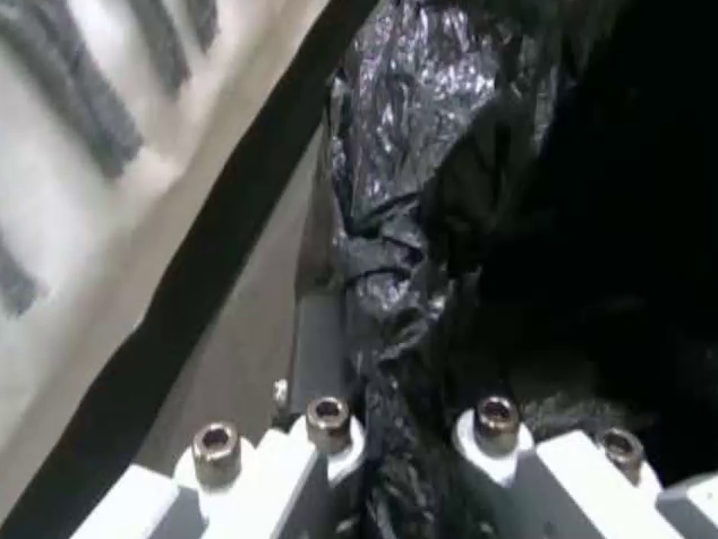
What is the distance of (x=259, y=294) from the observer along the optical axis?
1.487 ft

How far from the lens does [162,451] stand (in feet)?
1.157

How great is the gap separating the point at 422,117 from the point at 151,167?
195 millimetres

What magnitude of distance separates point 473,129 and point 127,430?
0.900ft

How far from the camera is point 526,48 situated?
117 mm

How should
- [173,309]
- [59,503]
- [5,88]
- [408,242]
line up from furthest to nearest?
[173,309], [59,503], [5,88], [408,242]

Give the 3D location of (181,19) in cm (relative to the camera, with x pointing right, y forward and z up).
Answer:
(-9.6, 29.6, 10.1)

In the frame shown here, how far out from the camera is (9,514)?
240 mm

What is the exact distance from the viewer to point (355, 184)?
11.9 centimetres

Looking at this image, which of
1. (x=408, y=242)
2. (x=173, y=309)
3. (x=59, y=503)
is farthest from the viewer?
(x=173, y=309)

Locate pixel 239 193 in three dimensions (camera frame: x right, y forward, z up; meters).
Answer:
(-0.089, 0.410, 0.043)

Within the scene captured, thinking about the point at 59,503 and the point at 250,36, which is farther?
the point at 250,36

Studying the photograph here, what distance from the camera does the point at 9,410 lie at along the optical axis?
208mm

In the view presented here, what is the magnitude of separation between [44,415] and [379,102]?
19.8 centimetres

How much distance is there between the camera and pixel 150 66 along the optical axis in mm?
274

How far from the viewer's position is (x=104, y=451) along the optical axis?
298 millimetres

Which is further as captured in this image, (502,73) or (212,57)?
(212,57)

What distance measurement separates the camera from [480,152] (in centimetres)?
11.4

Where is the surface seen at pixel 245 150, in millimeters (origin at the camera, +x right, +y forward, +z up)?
(-85, 411, 67)

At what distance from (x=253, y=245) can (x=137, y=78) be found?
18.1cm

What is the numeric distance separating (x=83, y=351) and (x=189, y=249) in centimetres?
11.9

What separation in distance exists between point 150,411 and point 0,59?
17.9cm

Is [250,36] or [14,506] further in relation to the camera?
[250,36]
